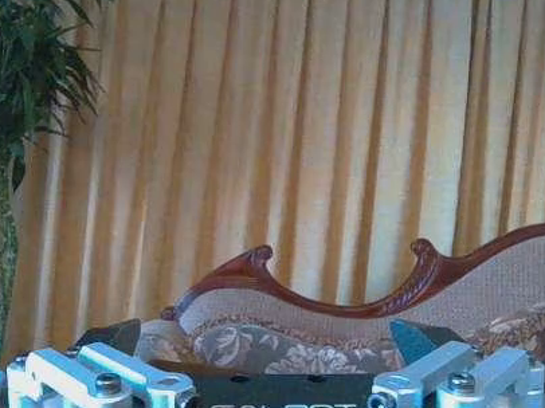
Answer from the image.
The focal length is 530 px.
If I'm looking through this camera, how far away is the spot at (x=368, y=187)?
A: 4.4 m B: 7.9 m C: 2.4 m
C
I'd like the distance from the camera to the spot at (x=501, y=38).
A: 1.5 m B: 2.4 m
B
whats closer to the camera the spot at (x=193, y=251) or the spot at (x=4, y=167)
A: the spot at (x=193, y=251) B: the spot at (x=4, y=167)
B
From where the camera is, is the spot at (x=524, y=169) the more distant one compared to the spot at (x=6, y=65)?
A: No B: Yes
B
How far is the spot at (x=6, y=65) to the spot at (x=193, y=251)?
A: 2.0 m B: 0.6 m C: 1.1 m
C
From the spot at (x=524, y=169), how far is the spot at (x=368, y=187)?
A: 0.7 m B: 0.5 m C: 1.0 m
A
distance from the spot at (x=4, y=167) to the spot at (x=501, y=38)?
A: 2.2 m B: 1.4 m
A
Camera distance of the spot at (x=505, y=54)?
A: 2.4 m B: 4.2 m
A
